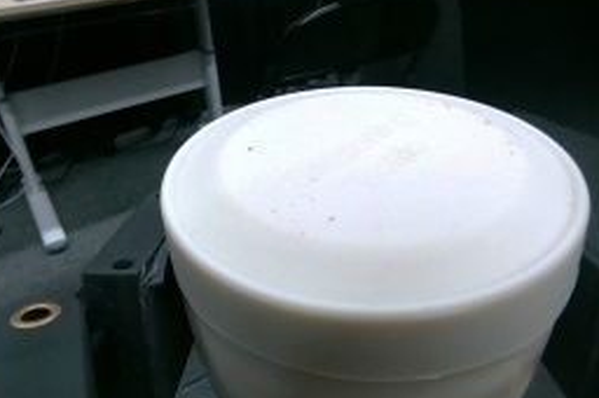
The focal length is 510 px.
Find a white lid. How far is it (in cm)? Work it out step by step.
Pixel: (373, 207)
Edge pixels: (167, 231), (583, 231)
Size in the image = 583 - 167 = 416 px
True size ~ 5.6 cm
Distance from the camera = focal length * true size / size in the image = 510 * 5.6 / 416 = 6.9 cm
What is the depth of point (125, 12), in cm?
185.0
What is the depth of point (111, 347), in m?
0.08
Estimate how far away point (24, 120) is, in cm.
173.4
